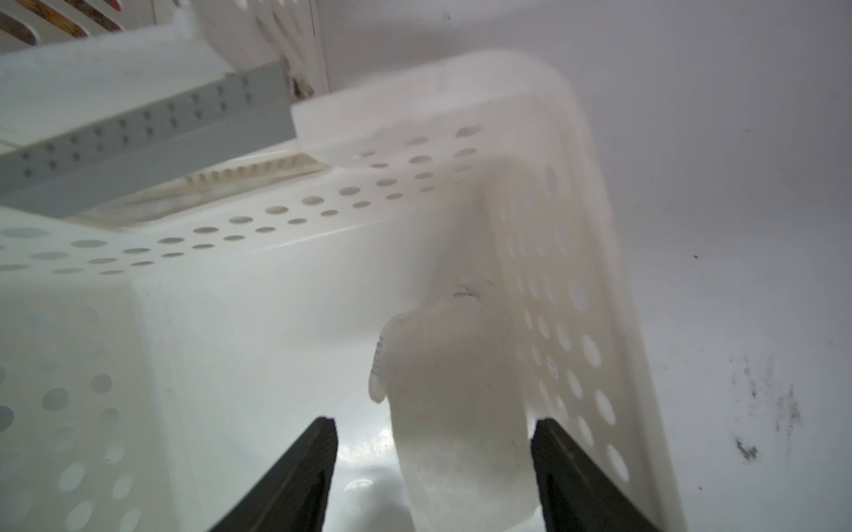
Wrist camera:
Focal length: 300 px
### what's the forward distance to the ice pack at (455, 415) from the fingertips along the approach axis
Around 6 mm to go.

